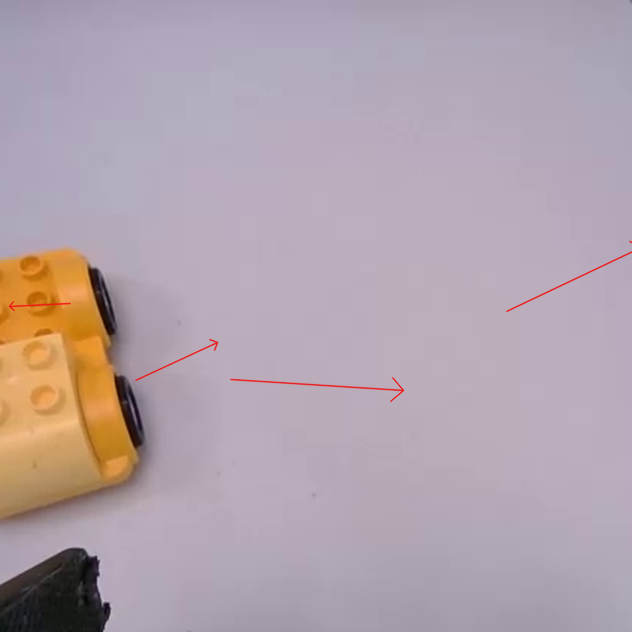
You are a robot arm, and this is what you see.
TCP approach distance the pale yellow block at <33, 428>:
0.080 meters
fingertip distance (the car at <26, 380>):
0.144 meters
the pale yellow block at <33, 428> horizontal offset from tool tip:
0.107 meters left
